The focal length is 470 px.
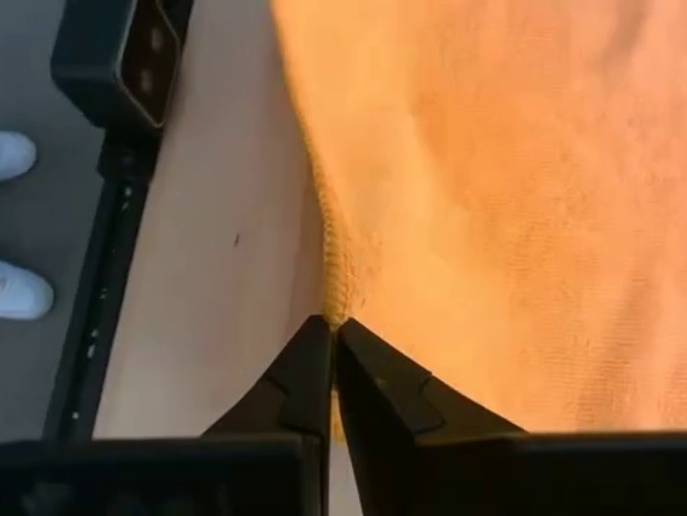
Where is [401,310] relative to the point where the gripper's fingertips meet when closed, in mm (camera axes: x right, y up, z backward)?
(23, -3, -83)

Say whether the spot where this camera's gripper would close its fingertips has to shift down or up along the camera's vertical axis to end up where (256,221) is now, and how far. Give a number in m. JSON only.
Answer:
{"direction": "up", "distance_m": 0.034}

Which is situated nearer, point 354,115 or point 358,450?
point 358,450

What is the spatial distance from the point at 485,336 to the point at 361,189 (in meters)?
0.080

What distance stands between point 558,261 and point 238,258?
138 mm

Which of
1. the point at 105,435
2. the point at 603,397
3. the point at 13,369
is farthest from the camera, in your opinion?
the point at 13,369

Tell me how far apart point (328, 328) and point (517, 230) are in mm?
139

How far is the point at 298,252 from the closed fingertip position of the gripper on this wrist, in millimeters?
93

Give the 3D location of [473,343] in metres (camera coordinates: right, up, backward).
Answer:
(0.053, -0.035, -0.198)

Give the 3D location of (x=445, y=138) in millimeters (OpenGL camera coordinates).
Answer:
(45, 54, -213)

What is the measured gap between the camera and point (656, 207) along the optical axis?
21.9 cm

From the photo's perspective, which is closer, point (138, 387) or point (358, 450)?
point (358, 450)

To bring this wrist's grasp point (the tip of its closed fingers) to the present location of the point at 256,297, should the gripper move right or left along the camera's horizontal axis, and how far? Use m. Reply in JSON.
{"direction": "left", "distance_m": 0.036}

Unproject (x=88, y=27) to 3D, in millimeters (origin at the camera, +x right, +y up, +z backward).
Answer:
(-88, 79, -151)

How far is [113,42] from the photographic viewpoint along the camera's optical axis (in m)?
0.151

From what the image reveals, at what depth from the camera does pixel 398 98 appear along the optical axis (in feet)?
0.696

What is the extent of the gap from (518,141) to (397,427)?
18.4 cm

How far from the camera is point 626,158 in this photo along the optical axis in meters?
0.221

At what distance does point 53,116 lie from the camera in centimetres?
100.1

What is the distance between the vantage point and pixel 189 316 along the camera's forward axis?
0.620ft

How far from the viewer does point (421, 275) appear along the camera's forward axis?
0.197m

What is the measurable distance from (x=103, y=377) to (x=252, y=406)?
148mm

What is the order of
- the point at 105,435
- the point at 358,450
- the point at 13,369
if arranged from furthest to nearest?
the point at 13,369 > the point at 105,435 > the point at 358,450

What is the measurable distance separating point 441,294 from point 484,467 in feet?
0.514

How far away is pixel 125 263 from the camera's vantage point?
7.48 inches

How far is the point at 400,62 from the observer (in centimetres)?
21.6
